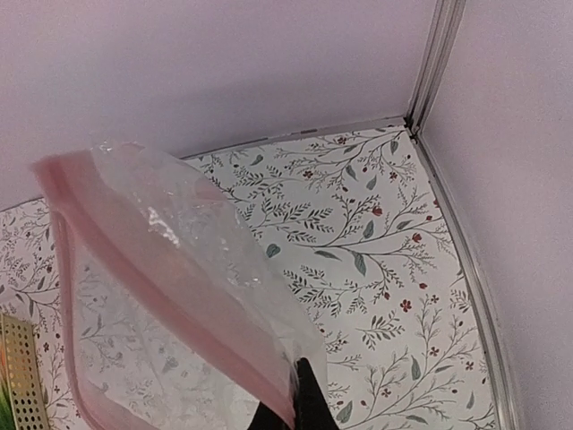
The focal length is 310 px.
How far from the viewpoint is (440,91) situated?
0.457m

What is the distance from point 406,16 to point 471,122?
187mm

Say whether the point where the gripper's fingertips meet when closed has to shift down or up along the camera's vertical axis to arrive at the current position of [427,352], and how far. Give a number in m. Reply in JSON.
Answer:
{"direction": "down", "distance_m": 0.138}

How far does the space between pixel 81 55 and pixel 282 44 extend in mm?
286

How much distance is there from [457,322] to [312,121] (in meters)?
0.414

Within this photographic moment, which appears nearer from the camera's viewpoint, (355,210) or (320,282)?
(320,282)

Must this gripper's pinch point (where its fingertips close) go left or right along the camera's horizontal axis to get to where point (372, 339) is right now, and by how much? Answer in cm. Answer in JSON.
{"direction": "right", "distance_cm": 11.3}

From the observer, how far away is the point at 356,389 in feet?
1.145

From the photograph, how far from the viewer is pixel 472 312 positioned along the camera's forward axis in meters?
0.376

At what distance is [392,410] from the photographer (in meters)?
0.330

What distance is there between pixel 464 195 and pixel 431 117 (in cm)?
16.1

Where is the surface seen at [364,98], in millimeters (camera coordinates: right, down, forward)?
(136, -204, 502)

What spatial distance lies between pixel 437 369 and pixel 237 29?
0.531 m

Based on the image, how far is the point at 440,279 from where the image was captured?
0.403 meters

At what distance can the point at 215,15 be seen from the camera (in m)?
0.325

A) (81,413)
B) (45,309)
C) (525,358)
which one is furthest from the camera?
(45,309)

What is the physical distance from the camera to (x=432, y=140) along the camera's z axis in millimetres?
522

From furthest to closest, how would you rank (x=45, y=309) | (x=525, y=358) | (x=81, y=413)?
(x=45, y=309) > (x=81, y=413) > (x=525, y=358)

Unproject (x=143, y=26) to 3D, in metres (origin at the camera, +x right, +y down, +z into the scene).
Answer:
(-0.185, -0.240, 0.310)

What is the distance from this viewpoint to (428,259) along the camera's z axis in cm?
41.8

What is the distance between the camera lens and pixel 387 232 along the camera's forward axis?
1.453 feet

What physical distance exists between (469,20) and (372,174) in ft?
0.967

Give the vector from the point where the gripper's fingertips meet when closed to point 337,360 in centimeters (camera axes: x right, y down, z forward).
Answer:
(6.3, 14.1, 27.5)

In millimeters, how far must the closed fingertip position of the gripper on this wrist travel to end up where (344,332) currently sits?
319

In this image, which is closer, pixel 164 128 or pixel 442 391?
pixel 442 391

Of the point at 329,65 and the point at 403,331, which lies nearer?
the point at 403,331

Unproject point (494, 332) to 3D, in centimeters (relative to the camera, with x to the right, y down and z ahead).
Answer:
(30.9, 17.8, 36.1)
